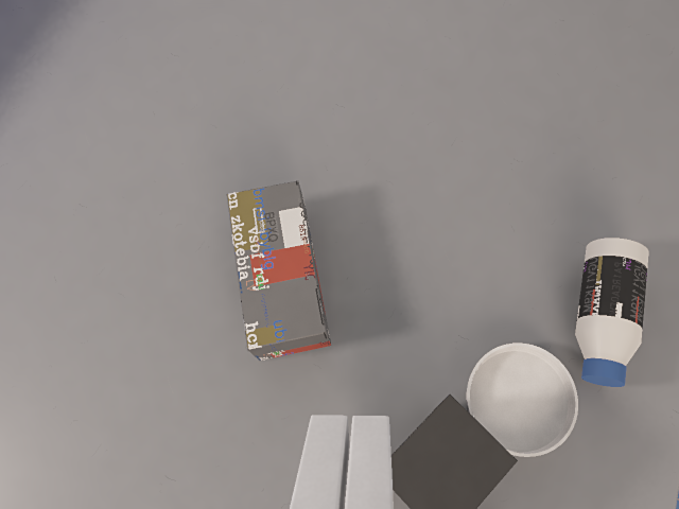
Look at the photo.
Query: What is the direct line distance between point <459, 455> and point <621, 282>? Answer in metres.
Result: 0.18 meters
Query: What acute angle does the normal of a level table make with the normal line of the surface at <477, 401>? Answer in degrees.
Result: 0°
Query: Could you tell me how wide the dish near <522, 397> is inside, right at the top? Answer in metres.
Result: 0.08 meters
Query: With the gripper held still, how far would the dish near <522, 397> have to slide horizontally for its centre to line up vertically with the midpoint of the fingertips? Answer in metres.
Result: 0.12 meters
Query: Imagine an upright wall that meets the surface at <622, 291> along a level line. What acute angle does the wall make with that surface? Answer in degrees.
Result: 87°
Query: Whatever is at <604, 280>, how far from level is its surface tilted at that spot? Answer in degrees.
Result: 36°
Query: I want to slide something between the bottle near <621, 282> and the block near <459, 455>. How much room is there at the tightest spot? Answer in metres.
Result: 0.09 meters
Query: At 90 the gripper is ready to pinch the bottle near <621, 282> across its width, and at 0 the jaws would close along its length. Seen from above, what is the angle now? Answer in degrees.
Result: 77°
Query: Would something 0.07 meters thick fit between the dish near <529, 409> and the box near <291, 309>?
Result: yep
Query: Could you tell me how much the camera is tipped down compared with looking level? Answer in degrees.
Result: 69°
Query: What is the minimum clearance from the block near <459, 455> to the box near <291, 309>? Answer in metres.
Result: 0.09 meters
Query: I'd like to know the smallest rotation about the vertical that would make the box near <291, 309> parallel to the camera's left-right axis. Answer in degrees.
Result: 79°
